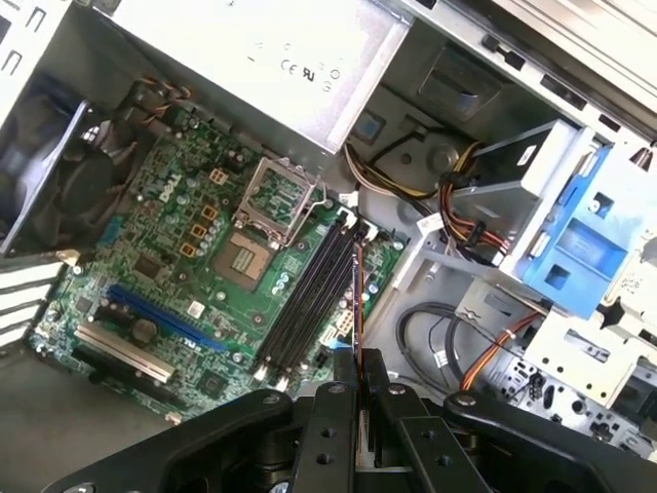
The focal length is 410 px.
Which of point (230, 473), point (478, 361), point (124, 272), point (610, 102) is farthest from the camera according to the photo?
point (124, 272)

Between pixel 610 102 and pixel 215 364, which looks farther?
pixel 215 364

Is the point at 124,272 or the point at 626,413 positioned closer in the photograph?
the point at 626,413

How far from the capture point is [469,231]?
34.2 cm

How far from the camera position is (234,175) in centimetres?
34.4

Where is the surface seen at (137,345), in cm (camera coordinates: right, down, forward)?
(-16.7, 8.2, 35.0)

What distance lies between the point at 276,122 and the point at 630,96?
17.7 cm

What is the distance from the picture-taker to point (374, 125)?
1.170ft

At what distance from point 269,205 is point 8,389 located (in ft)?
0.794

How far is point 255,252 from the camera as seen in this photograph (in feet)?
1.147

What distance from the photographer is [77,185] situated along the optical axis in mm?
236

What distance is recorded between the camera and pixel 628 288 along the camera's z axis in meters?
0.221

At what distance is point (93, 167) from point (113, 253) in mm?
123

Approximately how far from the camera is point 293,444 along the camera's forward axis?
0.105 m

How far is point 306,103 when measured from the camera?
0.206 m

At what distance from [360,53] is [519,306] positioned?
0.233m

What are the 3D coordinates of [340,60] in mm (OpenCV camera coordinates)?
(6, -97, 205)

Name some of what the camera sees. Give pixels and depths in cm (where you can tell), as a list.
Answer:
- ram (358,309)
- blue drive cage (575,241): 21.3 cm
